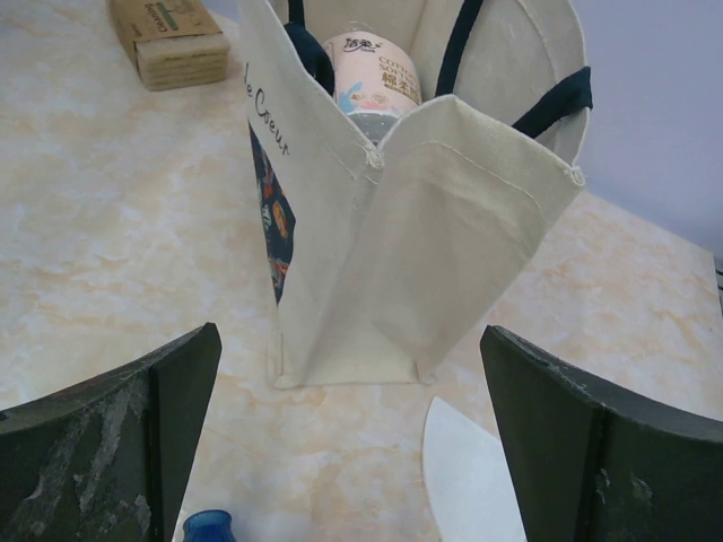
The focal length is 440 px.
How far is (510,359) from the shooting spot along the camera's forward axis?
0.405 ft

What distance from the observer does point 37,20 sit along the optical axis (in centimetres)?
51.3

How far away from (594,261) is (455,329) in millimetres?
323

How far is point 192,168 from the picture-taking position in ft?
1.51

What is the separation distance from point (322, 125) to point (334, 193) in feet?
0.10

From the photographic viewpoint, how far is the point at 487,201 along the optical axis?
0.23m

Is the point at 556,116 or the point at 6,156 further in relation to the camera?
the point at 6,156

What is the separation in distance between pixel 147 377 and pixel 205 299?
305 mm

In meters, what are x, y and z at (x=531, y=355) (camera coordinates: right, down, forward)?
(0.044, 0.021, 0.113)

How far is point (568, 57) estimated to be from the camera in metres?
0.27

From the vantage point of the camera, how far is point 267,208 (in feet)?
1.06

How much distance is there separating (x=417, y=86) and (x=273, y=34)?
222mm

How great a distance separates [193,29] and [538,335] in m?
0.51

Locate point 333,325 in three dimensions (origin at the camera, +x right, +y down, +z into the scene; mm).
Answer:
(-20, 37, 325)

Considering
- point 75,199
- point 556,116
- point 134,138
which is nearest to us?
point 556,116

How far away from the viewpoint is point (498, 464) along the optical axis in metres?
0.38

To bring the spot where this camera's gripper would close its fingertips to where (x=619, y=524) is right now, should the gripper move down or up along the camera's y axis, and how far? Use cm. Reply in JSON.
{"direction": "down", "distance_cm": 2.2}

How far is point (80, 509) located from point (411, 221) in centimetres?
22.0

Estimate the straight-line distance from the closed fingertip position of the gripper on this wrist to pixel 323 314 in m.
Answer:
0.12

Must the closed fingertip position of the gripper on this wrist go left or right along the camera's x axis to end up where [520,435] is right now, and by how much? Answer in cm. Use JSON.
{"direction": "right", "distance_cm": 4.6}

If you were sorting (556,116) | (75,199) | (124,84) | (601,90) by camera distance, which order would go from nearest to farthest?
(556,116)
(75,199)
(124,84)
(601,90)

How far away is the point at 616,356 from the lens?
1.561ft

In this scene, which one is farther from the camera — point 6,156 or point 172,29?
point 172,29

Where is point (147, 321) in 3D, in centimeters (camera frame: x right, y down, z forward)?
(-17.8, 3.9, 36.7)

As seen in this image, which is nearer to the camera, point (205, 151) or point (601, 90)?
point (205, 151)

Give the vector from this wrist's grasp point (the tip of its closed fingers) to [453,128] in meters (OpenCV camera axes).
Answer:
(0.048, -0.091, 0.065)

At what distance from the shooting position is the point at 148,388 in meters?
0.10
